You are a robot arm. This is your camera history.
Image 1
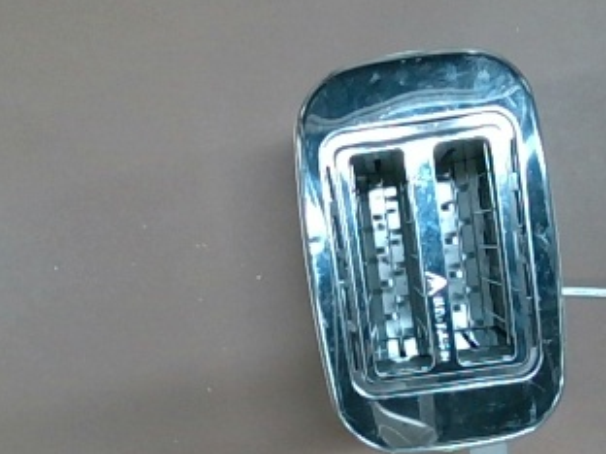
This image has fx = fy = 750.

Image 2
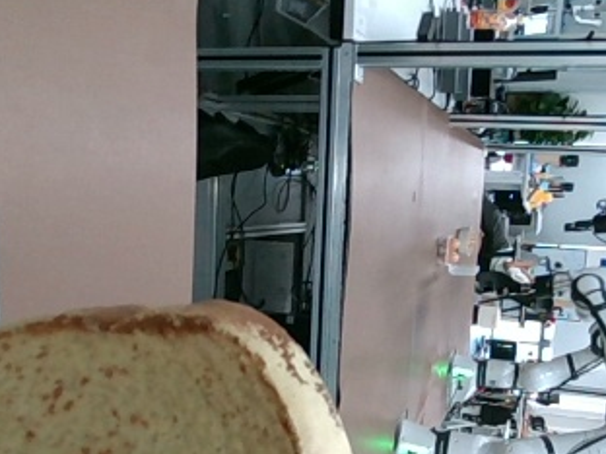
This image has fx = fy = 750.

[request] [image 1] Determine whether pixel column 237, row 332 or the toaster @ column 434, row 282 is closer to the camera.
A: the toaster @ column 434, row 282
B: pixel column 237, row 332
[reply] A
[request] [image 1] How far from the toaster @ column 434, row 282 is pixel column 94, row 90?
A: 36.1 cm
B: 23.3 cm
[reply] A
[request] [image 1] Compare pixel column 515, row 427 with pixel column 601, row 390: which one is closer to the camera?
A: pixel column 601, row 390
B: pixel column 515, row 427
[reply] B
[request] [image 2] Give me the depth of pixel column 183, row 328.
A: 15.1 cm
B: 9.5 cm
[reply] A
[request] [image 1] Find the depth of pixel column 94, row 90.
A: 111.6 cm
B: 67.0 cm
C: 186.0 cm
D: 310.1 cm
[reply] B
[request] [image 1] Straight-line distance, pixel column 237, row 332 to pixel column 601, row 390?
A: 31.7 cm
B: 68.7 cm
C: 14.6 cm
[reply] A
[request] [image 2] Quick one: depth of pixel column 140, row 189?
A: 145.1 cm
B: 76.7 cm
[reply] B
